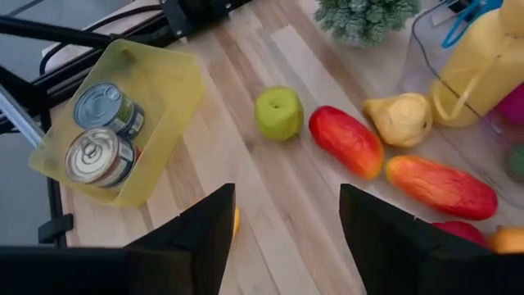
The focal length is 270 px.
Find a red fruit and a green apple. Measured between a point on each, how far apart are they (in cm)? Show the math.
Red fruit: at (342, 136), depth: about 33.7 cm
Green apple: at (279, 111), depth: about 35.3 cm
Gap across the image: about 8.6 cm
Depth gap = 35.3 - 33.7 = 1.6 cm
Total distance = sqrt(gap across the image^2 + depth gap^2) = sqrt(8.6^2 + 1.6^2) = 8.7 cm
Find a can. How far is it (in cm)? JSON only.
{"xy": [104, 107], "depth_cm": 41.1}
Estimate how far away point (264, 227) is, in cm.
36.4
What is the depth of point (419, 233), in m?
0.065
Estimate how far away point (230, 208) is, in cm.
9.4
